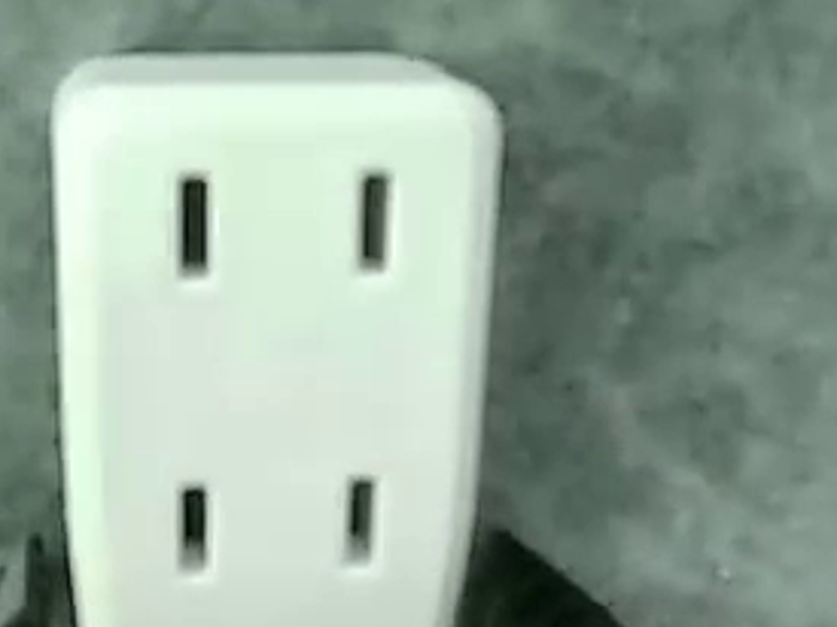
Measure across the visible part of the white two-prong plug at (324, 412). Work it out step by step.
Actual size ≈ 3.1 cm
Endpoints: (62, 412), (479, 412)
Apparent size = 479 - 62 = 417 px
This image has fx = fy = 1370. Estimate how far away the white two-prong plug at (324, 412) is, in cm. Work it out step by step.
Distance = focal length * actual size / apparent size = 1370 * 3.1 / 417 = 10.2 cm
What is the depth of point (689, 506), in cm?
12.7
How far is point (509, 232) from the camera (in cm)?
11.8
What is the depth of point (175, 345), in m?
0.099
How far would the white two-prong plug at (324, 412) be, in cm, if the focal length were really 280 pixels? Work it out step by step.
Distance = focal length * actual size / apparent size = 280 * 3.1 / 417 = 2.1 cm
